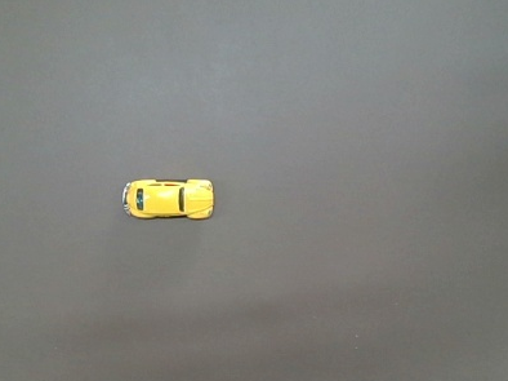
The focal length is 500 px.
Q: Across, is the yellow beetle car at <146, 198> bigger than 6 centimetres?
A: no
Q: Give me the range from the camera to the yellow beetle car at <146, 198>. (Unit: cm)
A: 59.3 centimetres
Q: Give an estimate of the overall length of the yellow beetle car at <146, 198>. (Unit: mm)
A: 110 millimetres
